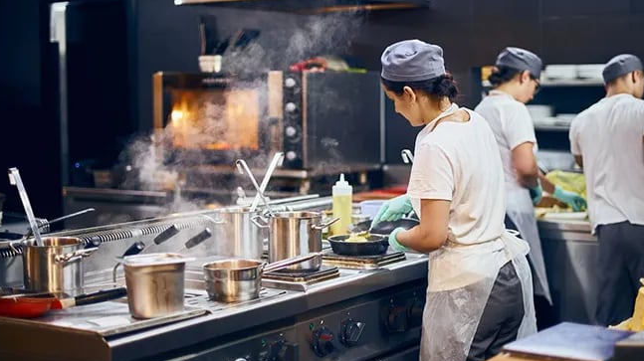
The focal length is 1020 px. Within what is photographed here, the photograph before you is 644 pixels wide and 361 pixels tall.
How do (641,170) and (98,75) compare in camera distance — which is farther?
(98,75)

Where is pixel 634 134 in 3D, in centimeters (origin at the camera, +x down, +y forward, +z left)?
(-24, 521, -161)

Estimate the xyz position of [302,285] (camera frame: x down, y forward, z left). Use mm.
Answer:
(360, 3472, 68)

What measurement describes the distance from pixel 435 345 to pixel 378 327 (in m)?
0.28

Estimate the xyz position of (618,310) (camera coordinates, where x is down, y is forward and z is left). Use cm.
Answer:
(69, 539, -158)

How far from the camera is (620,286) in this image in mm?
5340

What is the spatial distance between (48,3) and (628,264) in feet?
18.3

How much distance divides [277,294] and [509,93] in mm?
2507

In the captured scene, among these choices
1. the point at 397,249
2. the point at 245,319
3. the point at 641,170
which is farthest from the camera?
the point at 641,170

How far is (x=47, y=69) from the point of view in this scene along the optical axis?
28.4ft

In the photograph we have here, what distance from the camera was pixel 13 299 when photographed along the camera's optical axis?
2.99m

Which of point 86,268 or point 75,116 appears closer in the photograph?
point 86,268

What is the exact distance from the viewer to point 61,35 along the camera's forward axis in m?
8.69

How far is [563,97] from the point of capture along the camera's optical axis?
7050 millimetres

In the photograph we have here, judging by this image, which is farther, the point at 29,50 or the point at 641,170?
the point at 29,50

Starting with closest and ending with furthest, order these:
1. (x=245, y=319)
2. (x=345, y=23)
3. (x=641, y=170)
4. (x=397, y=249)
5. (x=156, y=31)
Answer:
(x=245, y=319) < (x=397, y=249) < (x=641, y=170) < (x=345, y=23) < (x=156, y=31)

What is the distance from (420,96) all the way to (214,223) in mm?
1060

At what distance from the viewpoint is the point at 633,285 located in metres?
5.33

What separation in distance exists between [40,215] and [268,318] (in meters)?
5.94

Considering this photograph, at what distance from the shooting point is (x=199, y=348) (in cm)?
308

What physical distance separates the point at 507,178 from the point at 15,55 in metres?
5.06

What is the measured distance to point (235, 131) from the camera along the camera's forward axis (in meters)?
6.09

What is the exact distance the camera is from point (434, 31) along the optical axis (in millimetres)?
6594
